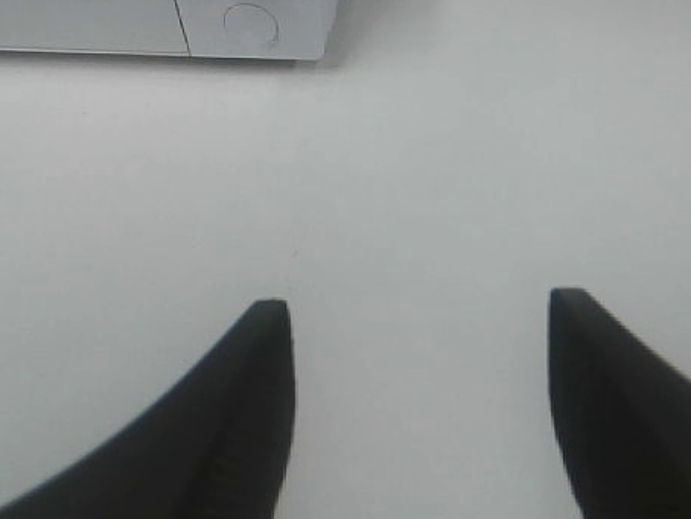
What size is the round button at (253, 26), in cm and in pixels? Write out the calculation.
Actual span ≈ 3.5 cm
Edges: (227, 32), (276, 22)
Span in the image = √((276 − 227)² + (32 − 22)²) = 50 px
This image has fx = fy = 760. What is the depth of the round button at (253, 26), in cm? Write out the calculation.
Distance from the camera = focal length × actual span ÷ span in the image = 760 × 3.5 ÷ 50 = 53.2 cm
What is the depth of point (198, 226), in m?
0.441
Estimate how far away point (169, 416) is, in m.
0.083
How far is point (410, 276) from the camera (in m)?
0.416
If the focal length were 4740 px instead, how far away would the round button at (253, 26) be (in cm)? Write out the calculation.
Distance from the camera = focal length × actual span ÷ span in the image = 4740 × 3.5 ÷ 50 = 331.8 cm
